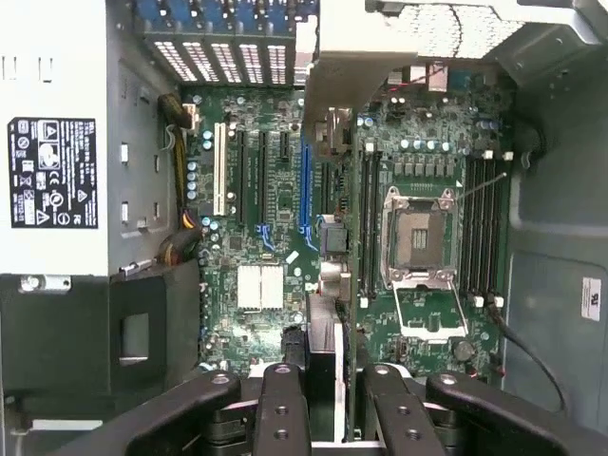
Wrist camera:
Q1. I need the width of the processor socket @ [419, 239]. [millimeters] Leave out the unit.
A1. 77

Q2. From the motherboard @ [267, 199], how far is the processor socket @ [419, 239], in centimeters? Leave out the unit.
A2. 15.7

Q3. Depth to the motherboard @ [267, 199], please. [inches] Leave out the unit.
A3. 14.4

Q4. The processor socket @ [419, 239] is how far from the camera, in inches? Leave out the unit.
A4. 14.7

